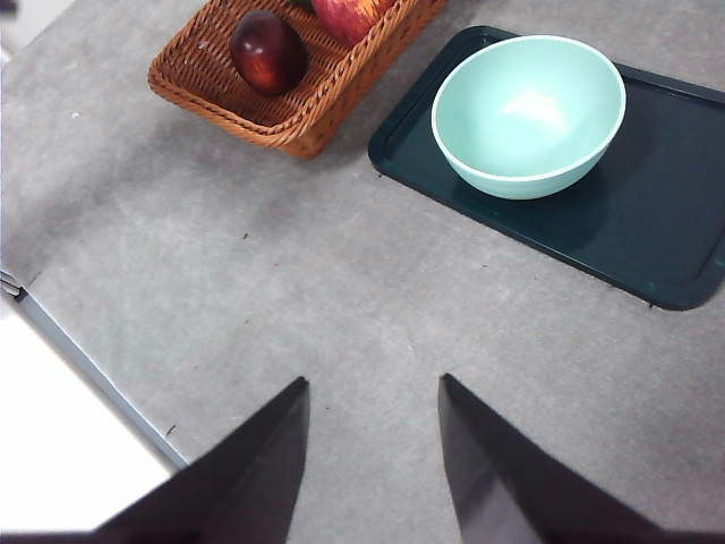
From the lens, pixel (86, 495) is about 14.1 in away.
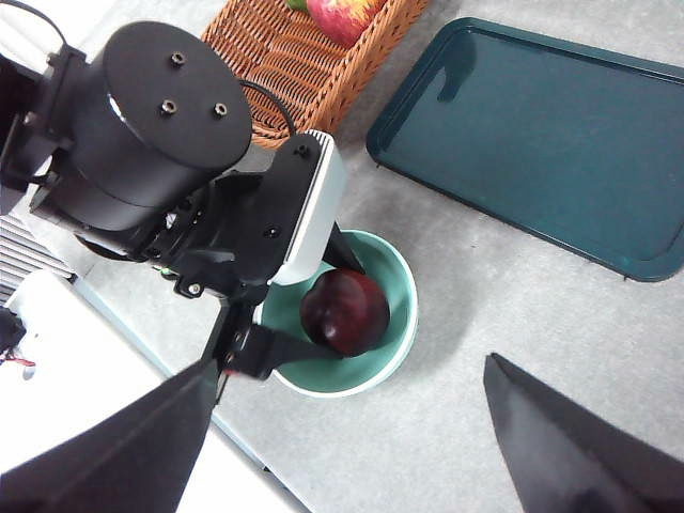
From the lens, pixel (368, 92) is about 18.5 in away.
